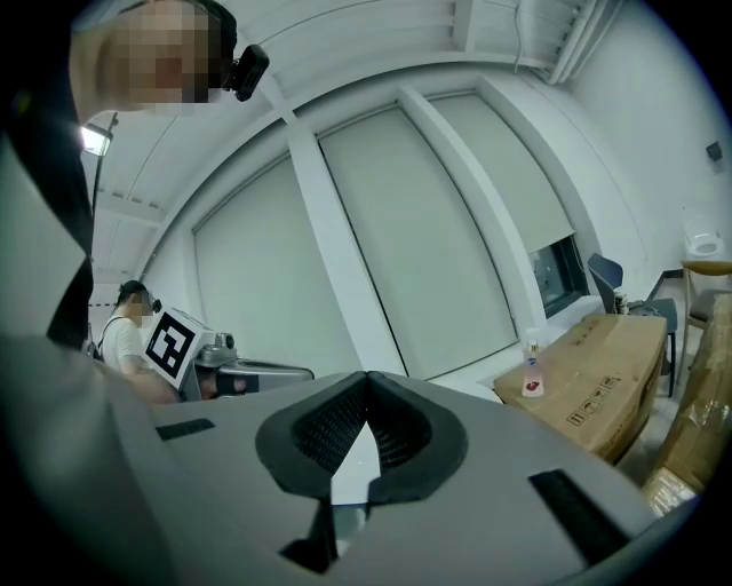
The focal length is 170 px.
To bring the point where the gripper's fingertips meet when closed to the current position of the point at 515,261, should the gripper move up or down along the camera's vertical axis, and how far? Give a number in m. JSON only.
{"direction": "up", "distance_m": 0.206}

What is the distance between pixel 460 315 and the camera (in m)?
1.022

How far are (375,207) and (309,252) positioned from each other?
1.910 feet

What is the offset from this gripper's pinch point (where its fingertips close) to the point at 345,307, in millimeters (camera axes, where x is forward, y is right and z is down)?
(891, -115, 58)

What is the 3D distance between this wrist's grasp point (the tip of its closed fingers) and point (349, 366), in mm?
1172

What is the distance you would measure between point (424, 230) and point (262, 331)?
1.490 m

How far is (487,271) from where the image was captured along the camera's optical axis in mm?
995

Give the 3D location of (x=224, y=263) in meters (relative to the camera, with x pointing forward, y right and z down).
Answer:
(1.426, -1.416, -0.245)

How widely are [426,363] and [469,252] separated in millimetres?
784

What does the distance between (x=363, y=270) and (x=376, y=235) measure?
0.307 m

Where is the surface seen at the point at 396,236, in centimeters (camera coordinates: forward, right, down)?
(111.2, 19.7, -34.7)

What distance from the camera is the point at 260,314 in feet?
4.322

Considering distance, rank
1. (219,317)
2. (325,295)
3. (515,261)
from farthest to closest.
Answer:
1. (219,317)
2. (325,295)
3. (515,261)

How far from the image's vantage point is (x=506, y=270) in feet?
2.940

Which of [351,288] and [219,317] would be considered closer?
[351,288]

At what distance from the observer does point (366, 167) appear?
116.4cm

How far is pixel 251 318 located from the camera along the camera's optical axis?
1.337 meters

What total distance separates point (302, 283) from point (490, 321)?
1.340 metres

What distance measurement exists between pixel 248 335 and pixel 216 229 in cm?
122.5

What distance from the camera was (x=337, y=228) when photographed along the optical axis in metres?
1.021

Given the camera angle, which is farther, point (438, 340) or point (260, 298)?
point (260, 298)

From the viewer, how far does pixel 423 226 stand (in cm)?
108.0

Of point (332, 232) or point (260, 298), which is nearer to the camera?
point (332, 232)

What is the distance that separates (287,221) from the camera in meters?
1.286

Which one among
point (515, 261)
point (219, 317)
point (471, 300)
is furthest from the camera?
point (219, 317)

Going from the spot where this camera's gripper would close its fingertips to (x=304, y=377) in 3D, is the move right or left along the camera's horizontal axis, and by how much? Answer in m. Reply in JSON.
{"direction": "left", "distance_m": 0.065}

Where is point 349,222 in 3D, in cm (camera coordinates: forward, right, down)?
(117.2, -12.3, -46.6)
